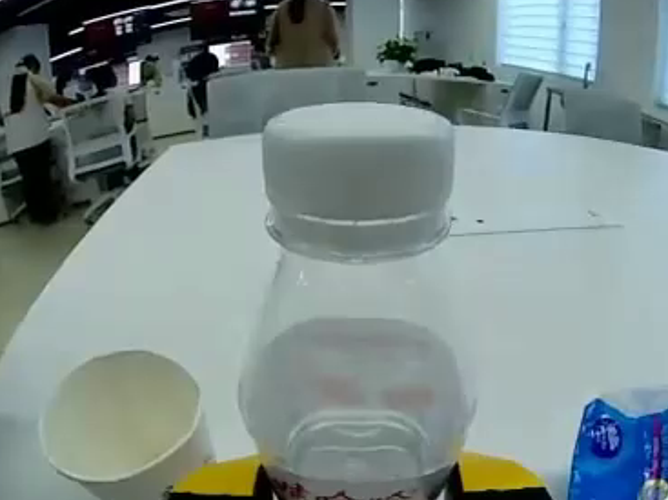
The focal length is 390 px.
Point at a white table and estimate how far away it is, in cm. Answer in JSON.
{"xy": [639, 275], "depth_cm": 33.6}
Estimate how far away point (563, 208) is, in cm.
47.8
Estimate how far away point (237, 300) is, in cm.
30.5
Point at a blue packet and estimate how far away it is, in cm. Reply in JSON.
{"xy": [643, 473], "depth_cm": 12.9}
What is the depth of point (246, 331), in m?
0.274
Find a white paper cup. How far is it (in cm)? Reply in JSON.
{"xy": [128, 430], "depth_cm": 14.3}
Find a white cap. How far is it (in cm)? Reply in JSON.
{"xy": [359, 170], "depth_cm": 5.2}
